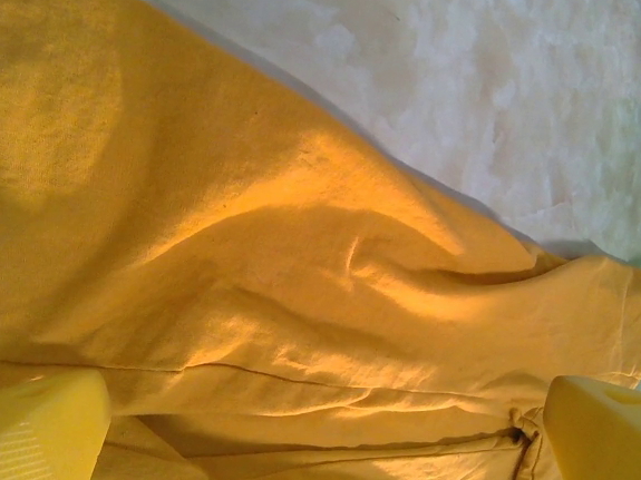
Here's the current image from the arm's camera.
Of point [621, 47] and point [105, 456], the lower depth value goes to point [105, 456].
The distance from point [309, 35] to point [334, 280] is 107 mm.
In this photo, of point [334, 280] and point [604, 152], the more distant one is point [604, 152].
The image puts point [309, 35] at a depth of 182 mm.
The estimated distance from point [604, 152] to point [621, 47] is 86 mm.
